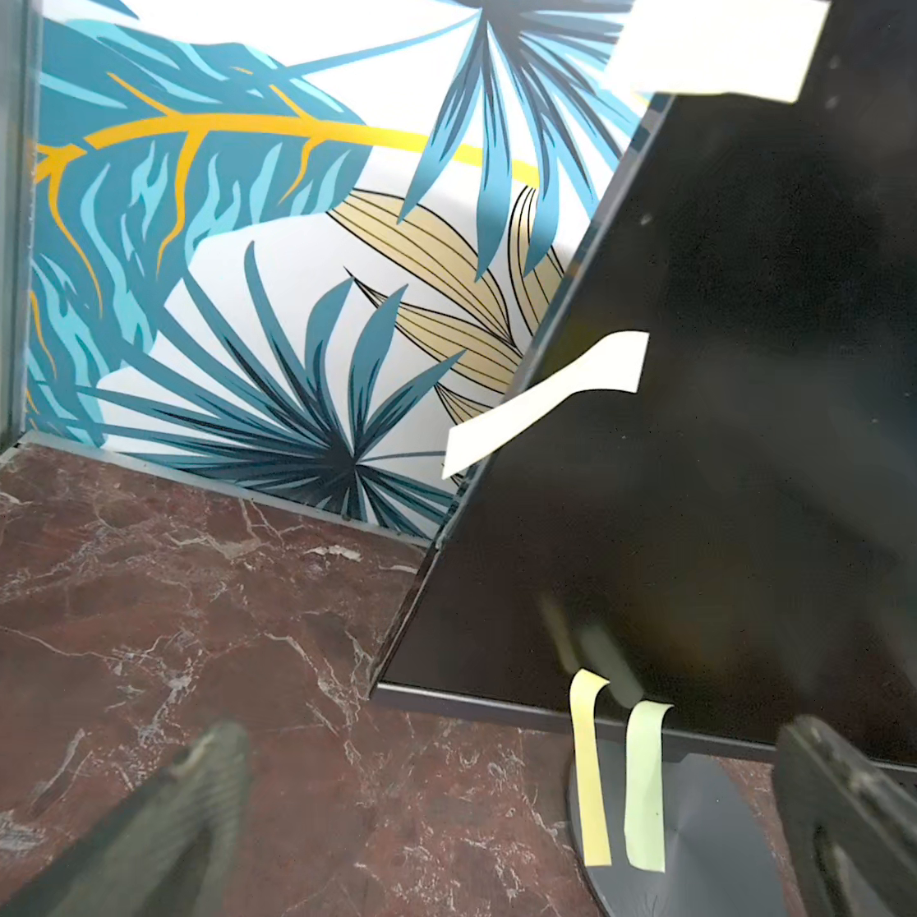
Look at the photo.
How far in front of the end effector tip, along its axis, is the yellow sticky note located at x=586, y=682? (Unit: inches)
4.9
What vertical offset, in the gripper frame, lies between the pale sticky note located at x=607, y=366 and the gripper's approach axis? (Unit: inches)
1.0 up
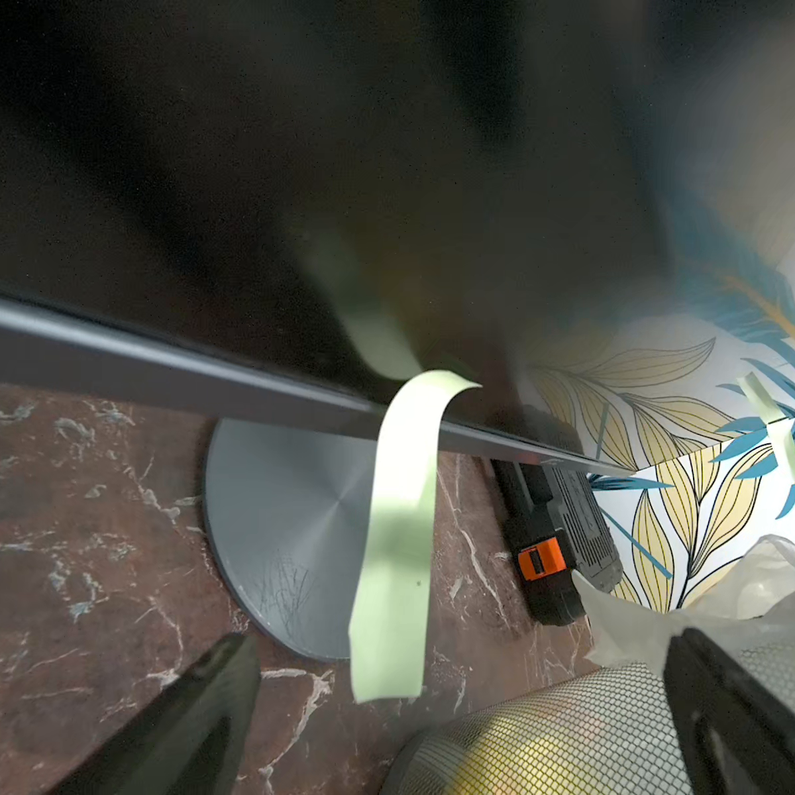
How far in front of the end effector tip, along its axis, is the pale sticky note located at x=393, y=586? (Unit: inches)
0.3
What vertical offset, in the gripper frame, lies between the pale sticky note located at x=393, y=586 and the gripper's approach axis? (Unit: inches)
0.4 up
